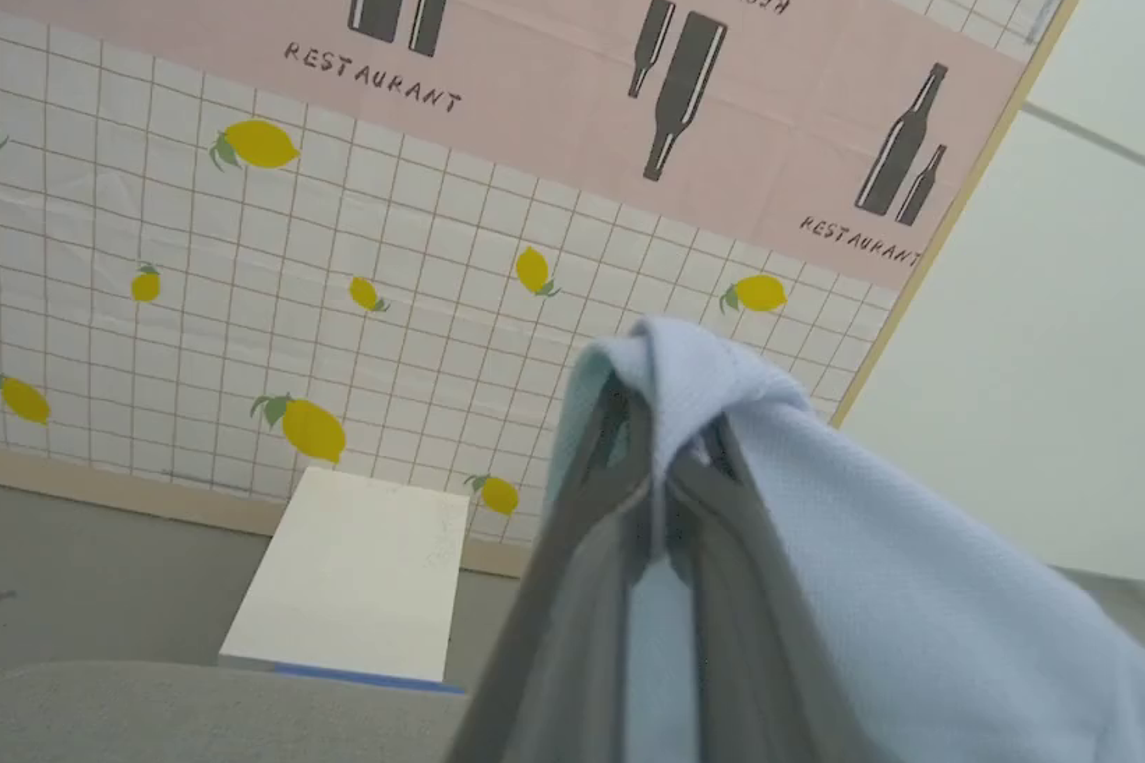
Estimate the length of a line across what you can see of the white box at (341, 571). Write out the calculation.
Physical size ≈ 20.7 cm
Opposite edges: (263, 559), (457, 591)
Size in pixels = √((457 - 263)² + (591 - 559)²) = 197 px
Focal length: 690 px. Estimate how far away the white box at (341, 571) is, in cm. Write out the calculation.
Distance from the camera = focal length × physical size / size in pixels = 690 × 20.7 / 197 = 72.5 cm
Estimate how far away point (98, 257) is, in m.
0.708
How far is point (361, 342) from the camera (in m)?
0.789
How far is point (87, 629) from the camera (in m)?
0.725
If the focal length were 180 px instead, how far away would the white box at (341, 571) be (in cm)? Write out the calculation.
Distance from the camera = focal length × physical size / size in pixels = 180 × 20.7 / 197 = 18.9 cm
